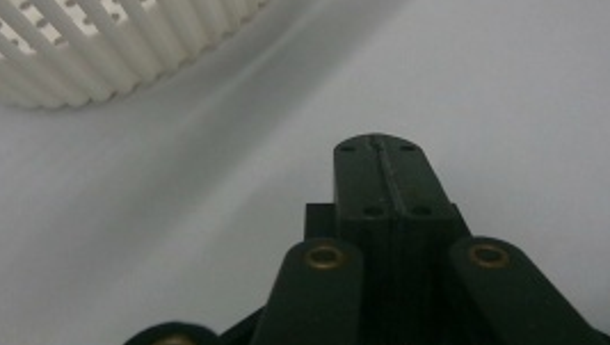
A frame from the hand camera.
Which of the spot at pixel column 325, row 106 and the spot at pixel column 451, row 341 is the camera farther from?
The spot at pixel column 325, row 106.
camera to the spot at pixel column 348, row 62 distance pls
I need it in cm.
Approx. 15.9 centimeters.
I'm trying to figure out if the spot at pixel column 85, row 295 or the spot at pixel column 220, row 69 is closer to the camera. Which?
The spot at pixel column 85, row 295.
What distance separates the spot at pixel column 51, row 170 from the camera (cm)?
Approx. 15.5 centimeters.
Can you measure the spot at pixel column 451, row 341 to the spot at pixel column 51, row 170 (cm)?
Approx. 13.0 centimeters.
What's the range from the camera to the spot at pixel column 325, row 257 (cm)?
Approx. 7.1 centimeters.
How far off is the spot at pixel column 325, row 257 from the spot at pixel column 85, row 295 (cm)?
Approx. 9.2 centimeters.
